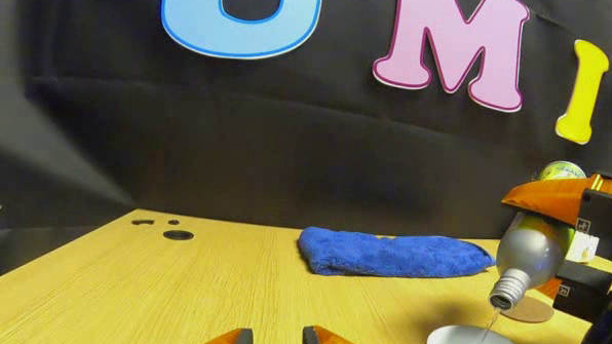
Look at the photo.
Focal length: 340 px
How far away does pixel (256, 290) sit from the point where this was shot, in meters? 0.384 meters
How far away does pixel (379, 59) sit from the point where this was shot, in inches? 23.0 inches
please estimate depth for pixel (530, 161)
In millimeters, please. 677 millimeters
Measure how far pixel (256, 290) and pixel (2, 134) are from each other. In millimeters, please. 580 millimeters
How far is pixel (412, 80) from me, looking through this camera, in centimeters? 59.8 centimeters
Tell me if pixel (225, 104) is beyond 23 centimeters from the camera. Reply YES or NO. YES
